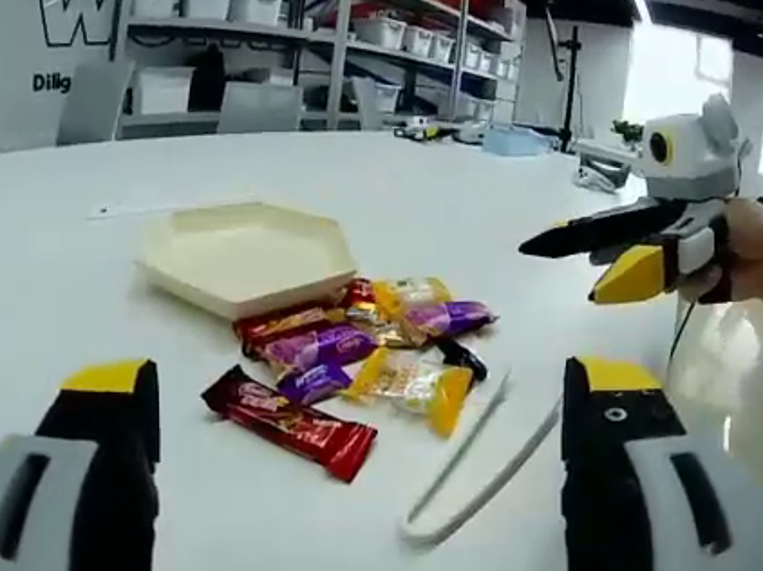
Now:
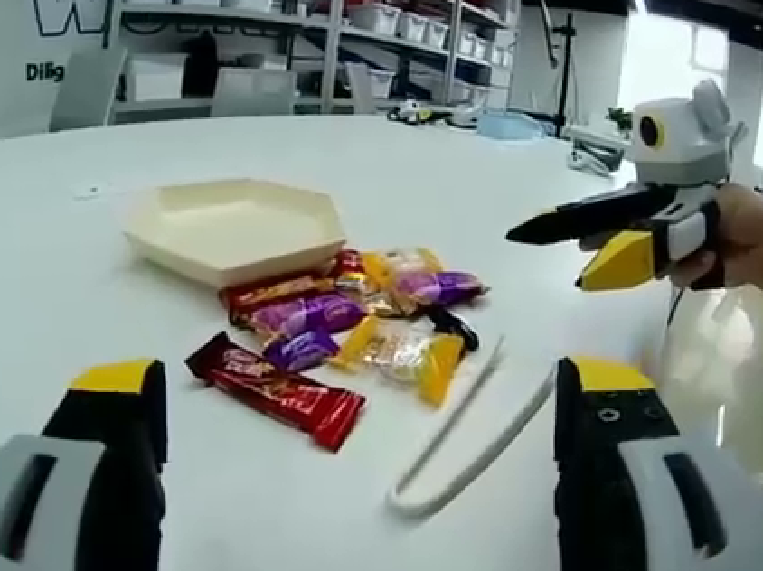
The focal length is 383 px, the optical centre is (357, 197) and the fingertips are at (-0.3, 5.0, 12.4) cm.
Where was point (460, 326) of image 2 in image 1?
[469, 357]
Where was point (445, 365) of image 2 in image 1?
[455, 397]
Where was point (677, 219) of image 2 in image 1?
[686, 234]
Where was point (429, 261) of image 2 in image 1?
[438, 290]
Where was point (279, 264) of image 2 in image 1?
[291, 296]
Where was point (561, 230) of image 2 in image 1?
[573, 244]
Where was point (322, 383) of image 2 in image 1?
[336, 417]
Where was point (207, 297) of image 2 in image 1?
[220, 328]
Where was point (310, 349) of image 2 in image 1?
[322, 382]
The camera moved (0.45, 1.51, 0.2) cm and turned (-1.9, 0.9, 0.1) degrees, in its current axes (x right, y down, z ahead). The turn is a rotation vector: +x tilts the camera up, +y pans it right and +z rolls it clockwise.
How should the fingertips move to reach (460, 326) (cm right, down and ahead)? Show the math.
Match in image 1: (469, 357)
Lens distortion: too large to triangulate
Estimated depth: about 24.8 cm
Right of the camera: about 7.1 cm
Down from the camera: about 8.9 cm
From the fingertips = (right, down, depth) - fingertips = (7.1, 8.9, 24.8) - (-0.3, 5.0, 12.4) = (7.4, 3.9, 12.4) cm
Would the fingertips close on that exact spot? no
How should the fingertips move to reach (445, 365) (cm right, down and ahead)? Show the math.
Match in image 1: (455, 397)
Lens distortion: too large to triangulate
Estimated depth: about 20.7 cm
Right of the camera: about 5.2 cm
Down from the camera: about 10.0 cm
From the fingertips = (right, down, depth) - fingertips = (5.2, 10.0, 20.7) - (-0.3, 5.0, 12.4) = (5.5, 5.0, 8.3) cm
Would the fingertips close on that exact spot? no
